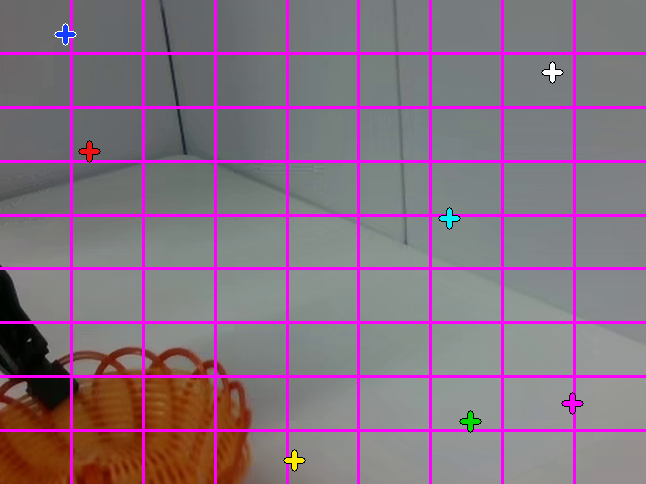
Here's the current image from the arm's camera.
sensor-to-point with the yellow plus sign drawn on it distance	44.1 centimetres.
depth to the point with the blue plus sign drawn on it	88.2 centimetres.
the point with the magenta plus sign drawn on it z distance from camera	46.2 centimetres.
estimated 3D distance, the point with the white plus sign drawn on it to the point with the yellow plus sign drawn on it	26.6 centimetres.
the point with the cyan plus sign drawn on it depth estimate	61.8 centimetres.
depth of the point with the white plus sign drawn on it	49.9 centimetres.
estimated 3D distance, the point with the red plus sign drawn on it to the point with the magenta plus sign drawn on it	64.0 centimetres.
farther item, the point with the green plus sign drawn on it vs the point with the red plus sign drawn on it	The point with the red plus sign drawn on it.
